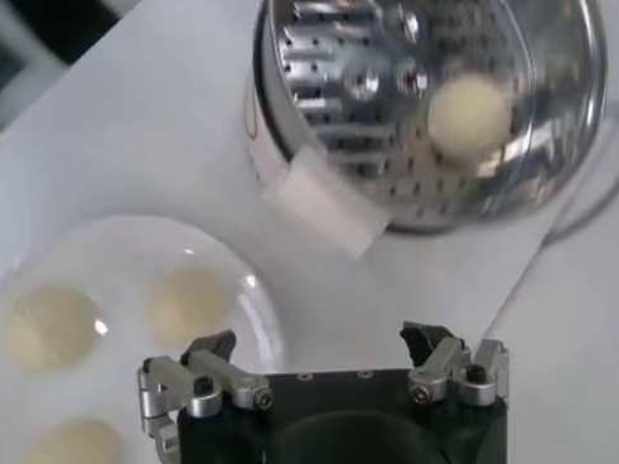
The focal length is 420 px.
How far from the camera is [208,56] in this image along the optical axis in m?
0.48

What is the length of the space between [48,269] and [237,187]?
0.21 meters

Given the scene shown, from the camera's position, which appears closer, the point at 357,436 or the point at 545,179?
the point at 357,436

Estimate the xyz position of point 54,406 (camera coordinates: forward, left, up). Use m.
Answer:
(0.413, 0.262, -0.179)

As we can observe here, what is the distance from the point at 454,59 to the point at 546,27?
0.09 metres

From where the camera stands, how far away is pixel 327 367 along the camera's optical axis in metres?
0.51

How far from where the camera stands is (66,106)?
0.43 meters

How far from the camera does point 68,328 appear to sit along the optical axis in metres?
0.42

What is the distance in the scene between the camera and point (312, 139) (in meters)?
0.30

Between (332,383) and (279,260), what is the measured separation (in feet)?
1.13

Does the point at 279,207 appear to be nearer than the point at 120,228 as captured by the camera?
Yes

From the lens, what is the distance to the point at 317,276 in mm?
509

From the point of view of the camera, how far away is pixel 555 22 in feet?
1.28

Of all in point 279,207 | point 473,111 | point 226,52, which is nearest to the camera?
point 279,207

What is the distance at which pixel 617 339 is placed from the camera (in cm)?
63.8

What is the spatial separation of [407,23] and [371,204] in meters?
0.20

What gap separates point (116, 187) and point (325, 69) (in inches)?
9.96

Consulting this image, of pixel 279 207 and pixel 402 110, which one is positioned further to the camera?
pixel 402 110

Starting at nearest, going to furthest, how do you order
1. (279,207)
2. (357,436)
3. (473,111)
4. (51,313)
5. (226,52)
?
(357,436), (279,207), (473,111), (51,313), (226,52)

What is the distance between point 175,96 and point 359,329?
0.35m

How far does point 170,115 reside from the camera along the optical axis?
18.36 inches

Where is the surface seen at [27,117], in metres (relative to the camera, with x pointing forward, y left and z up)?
(0.419, 0.292, 0.118)

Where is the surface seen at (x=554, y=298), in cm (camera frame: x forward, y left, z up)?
(60.4, -35.3, -9.6)
